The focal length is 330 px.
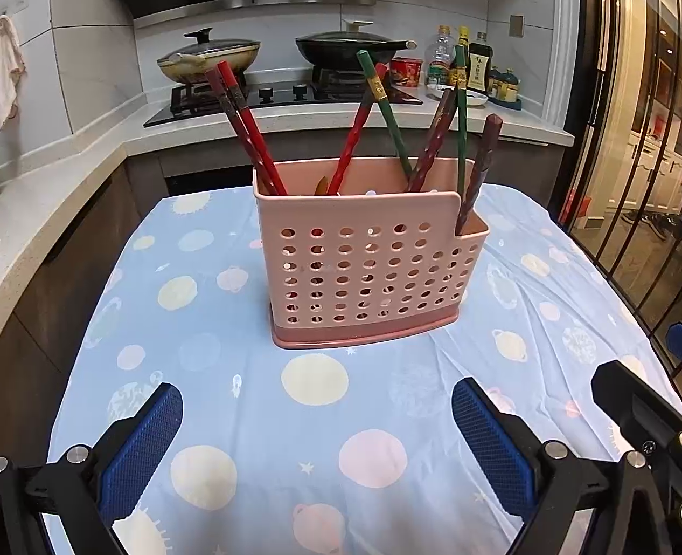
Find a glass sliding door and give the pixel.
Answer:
(647, 150)

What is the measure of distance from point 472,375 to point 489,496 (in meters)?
0.11

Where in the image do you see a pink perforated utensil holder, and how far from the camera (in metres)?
(367, 274), 0.246 metres

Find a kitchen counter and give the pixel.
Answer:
(17,216)

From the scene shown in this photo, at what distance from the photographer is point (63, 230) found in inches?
15.57

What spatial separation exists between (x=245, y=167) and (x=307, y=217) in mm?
632

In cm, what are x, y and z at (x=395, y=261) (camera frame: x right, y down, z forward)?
(4.0, -1.2, 24.5)

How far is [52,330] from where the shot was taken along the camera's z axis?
1.180ft

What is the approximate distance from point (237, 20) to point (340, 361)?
1.25 metres

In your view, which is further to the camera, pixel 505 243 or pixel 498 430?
pixel 505 243

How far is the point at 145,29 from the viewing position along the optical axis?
82.1 cm

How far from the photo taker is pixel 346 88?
881mm

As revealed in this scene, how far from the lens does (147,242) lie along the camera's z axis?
398 millimetres

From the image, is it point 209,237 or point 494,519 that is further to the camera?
point 209,237

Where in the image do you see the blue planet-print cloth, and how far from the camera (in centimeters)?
[313, 446], 21.9 centimeters

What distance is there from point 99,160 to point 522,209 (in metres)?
0.83

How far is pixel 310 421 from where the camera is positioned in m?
0.23

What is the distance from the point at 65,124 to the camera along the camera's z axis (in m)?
0.54

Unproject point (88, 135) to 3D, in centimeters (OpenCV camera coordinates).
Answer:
(-65.0, -38.3, 62.4)

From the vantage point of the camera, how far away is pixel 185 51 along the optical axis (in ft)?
2.28

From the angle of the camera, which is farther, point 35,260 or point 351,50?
point 351,50
